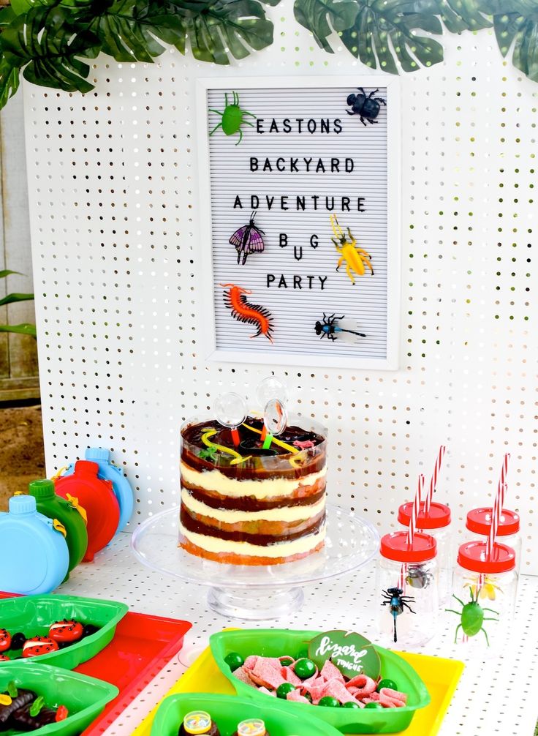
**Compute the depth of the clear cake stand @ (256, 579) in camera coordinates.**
70.5 in

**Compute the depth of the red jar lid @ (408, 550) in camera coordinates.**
70.5 in

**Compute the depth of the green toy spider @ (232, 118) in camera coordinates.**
77.2 in

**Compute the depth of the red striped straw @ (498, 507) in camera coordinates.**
71.1 in

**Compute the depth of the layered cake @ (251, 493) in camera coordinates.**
70.2 in

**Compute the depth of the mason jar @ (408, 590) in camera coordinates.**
72.5 in

